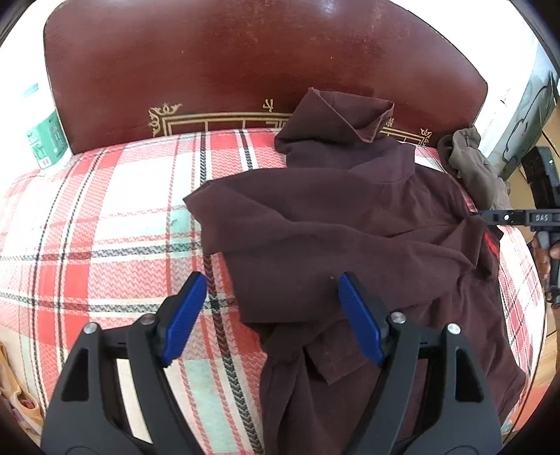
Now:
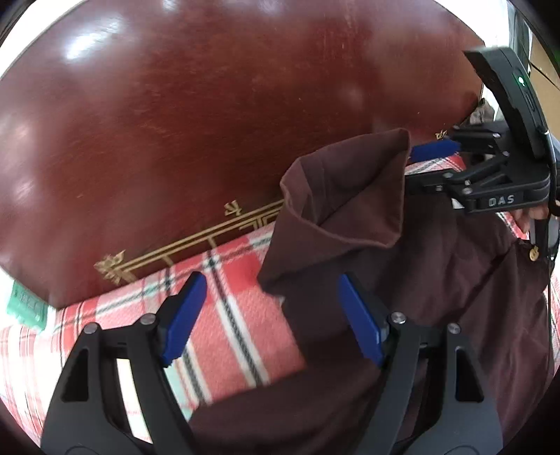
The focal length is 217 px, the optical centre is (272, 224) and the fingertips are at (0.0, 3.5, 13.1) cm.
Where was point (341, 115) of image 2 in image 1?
[353, 78]
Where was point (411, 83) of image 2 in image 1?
[406, 80]
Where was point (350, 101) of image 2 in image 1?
[360, 72]
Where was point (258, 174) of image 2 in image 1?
[291, 89]
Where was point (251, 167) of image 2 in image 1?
[289, 83]
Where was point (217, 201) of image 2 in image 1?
[257, 95]
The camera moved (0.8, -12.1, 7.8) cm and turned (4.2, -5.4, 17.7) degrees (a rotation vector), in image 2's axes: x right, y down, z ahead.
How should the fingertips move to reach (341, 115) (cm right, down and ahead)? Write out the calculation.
Match in image 1: (353, 78)
Lens distortion: too large to triangulate
Depth by eye ≈ 16.8 cm
Right of the camera ≈ 6.1 cm
Down from the camera ≈ -9.7 cm
From the fingertips = (right, down, depth) - fingertips = (6.1, -9.7, 16.8) - (0.0, 3.5, 13.1) = (6.1, -13.2, 3.7) cm
Would the fingertips close on that exact spot? no
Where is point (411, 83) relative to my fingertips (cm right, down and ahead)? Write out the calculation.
Match in image 1: (406, 80)
Lens distortion: too large to triangulate
Depth by eye ≈ 16.3 cm
Right of the camera ≈ 15.3 cm
Down from the camera ≈ -15.5 cm
From the fingertips = (right, down, depth) - fingertips = (15.3, -15.5, 16.3) - (0.0, 3.5, 13.1) = (15.3, -19.0, 3.2) cm
Would the fingertips close on that exact spot? no
